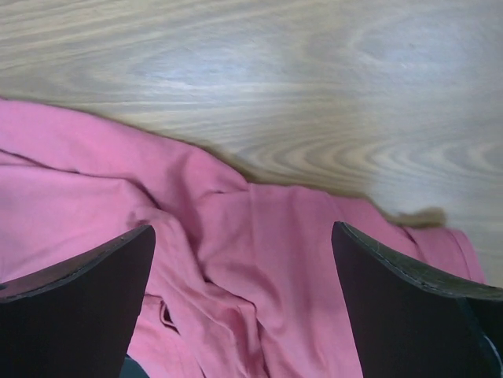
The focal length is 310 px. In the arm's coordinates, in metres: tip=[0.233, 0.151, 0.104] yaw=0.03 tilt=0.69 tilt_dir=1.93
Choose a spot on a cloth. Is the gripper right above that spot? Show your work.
Cloth: pixel (244, 281)
Going straight down, the gripper lands at: (273, 194)
Gap right in the picture ≈ -0.019 m
Gap up in the picture ≈ -0.063 m
Picture right, in the arm's axes = (cos(yaw), sin(yaw)) = (cos(0.03), sin(0.03)) = (1.000, 0.030)
Picture up, in the arm's axes = (-sin(yaw), cos(yaw)) = (-0.030, 1.000)
Move = gap right * picture right + gap up * picture up = -0.019 * (1.000, 0.030) + (-0.063) * (-0.030, 1.000) = (-0.017, -0.064) m
Target = tip + move = (0.233, 0.151) + (-0.017, -0.064) = (0.216, 0.087) m
Distance to move = sqrt((-0.017)^2 + (-0.064)^2) = 0.066 m
Lined up (within 0.02 m)? 0.066 >= 0.02, so no
